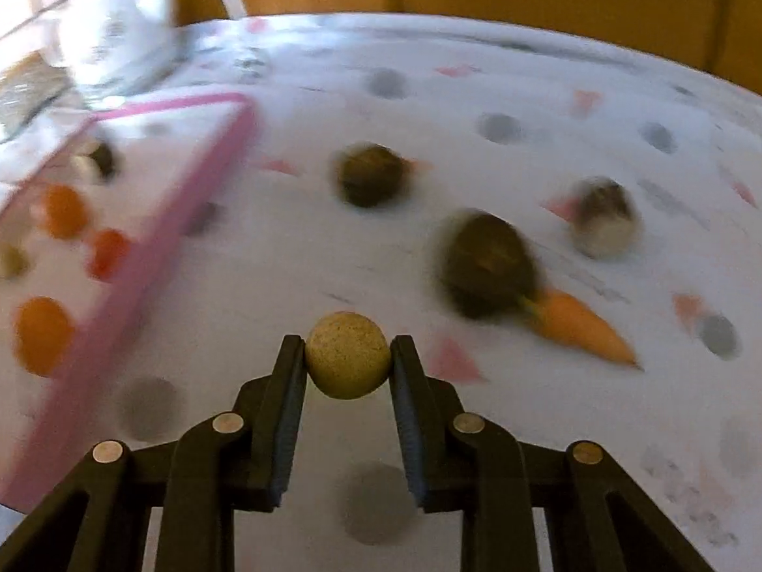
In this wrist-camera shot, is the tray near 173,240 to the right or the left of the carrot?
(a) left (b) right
a
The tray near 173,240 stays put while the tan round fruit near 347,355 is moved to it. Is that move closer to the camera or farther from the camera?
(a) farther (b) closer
a
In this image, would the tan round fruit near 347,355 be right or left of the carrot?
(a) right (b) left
b
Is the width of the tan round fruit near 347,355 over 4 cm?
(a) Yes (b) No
b
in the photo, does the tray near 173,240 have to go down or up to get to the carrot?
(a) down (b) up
a
